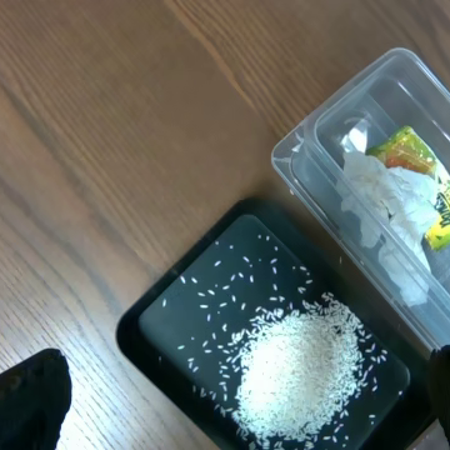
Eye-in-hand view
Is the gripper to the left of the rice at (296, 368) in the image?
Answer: Yep
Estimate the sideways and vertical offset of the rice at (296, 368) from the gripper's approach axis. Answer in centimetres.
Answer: Move the gripper 5.0 cm right and 23.0 cm down.
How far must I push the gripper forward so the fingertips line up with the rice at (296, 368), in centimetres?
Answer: Around 22.8 cm forward.
